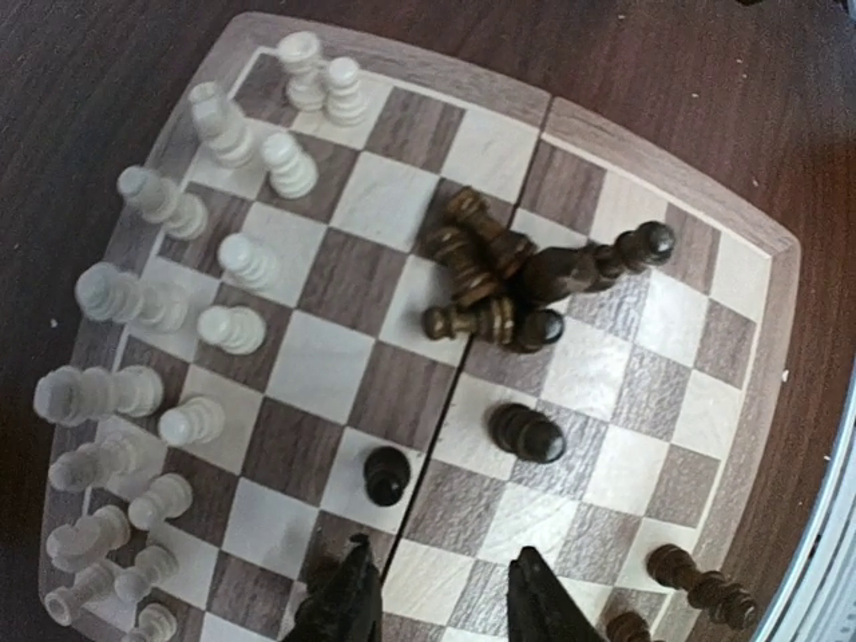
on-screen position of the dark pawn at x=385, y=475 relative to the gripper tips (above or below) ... Above
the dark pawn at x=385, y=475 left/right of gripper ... Left
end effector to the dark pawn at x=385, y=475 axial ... 30 mm
